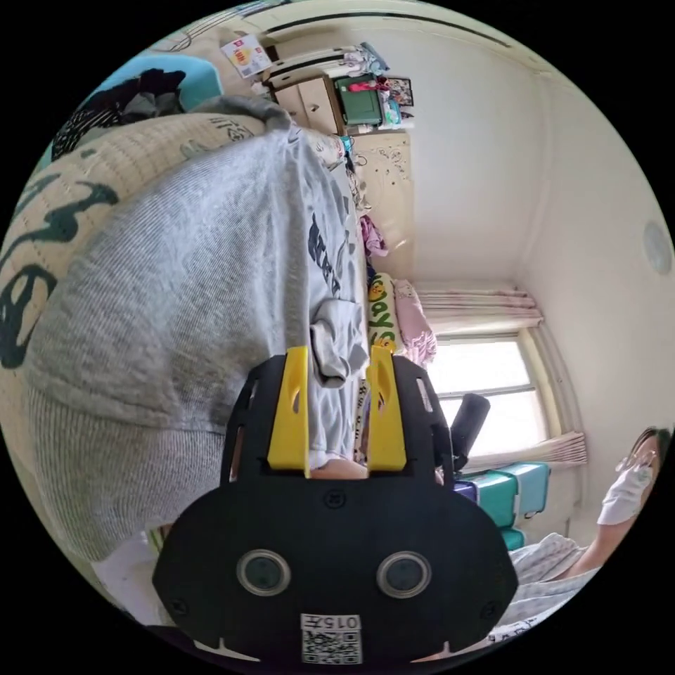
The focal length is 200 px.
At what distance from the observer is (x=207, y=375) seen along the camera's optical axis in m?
0.096

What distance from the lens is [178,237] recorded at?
0.073 meters

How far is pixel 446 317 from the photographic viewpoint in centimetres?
217.4

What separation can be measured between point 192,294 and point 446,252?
2.901m

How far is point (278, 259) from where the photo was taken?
194 mm

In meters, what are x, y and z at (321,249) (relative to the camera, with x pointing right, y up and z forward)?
(-0.037, 0.185, 0.364)

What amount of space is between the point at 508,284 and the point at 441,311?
5.256 ft

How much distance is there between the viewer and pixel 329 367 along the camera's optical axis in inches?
10.28

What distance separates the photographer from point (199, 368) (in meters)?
0.091

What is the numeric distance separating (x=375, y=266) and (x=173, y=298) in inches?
102.74

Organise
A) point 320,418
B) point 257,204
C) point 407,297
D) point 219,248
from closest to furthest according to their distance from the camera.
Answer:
point 219,248 → point 257,204 → point 320,418 → point 407,297

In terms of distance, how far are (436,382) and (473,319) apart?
90.3cm

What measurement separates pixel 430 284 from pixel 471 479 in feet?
8.045

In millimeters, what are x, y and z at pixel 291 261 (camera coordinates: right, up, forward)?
(-58, 97, 219)

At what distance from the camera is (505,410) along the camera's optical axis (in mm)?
1692

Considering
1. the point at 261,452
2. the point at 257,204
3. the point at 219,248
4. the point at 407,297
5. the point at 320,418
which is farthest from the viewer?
the point at 407,297

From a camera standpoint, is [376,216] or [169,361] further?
[376,216]

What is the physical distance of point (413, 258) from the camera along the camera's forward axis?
2400 mm

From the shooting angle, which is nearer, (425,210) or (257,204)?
(257,204)

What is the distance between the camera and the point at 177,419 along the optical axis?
7.2 cm

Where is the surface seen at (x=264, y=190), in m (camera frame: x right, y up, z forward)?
(-0.085, 0.171, 0.172)

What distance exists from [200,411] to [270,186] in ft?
0.803

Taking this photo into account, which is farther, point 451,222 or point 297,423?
point 451,222
